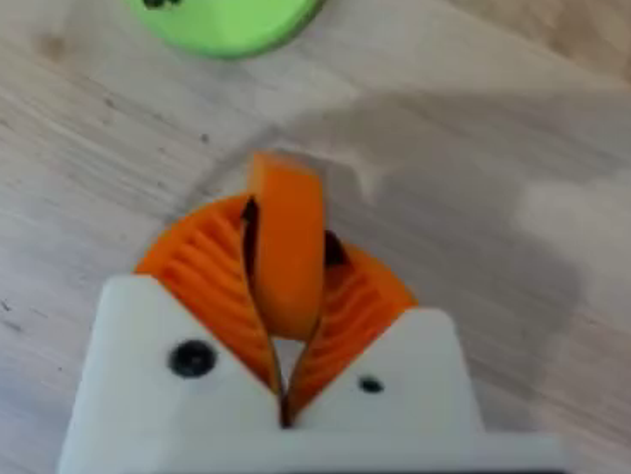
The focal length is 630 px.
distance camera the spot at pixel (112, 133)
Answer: Somewhere near 27.1 cm.
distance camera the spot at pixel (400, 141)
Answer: Somewhere near 26.8 cm.
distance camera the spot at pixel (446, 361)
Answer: Somewhere near 15.8 cm.
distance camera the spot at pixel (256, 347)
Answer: Somewhere near 15.5 cm.
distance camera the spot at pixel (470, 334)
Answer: Somewhere near 28.1 cm.
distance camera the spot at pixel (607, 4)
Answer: Somewhere near 25.6 cm.
